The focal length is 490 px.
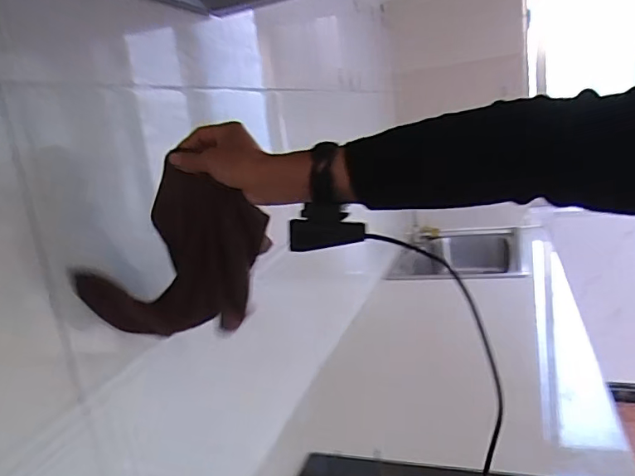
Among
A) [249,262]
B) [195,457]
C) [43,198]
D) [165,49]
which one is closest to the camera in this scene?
[43,198]

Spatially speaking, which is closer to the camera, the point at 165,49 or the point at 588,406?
the point at 165,49

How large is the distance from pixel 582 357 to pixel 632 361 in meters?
0.177

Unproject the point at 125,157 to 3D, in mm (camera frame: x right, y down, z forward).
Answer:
(-251, -105, 644)

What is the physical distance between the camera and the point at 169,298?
52.9cm

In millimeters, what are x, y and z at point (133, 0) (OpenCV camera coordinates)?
(-217, -280, 580)

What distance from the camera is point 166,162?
0.505 m

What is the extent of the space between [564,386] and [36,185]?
2101mm

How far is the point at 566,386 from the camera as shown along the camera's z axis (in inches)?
78.49

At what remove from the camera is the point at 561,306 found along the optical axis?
73.81 inches

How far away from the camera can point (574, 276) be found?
5.940 ft

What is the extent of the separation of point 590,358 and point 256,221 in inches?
73.88

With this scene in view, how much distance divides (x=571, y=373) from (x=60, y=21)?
207.0 cm

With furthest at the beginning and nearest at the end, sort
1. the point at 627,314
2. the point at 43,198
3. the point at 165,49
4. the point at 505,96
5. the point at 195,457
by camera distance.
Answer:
the point at 505,96
the point at 627,314
the point at 165,49
the point at 195,457
the point at 43,198

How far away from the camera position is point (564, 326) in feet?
6.256

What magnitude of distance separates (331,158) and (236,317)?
0.219 metres

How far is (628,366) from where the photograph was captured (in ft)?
6.215

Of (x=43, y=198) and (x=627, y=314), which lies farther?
(x=627, y=314)

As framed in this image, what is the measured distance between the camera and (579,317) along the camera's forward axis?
1.880 m

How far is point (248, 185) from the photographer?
0.465 meters

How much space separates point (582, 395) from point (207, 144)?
78.89 inches

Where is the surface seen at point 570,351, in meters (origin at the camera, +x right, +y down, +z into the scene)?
(0.994, 0.444, 1.933)

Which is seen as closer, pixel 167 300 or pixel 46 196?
pixel 46 196
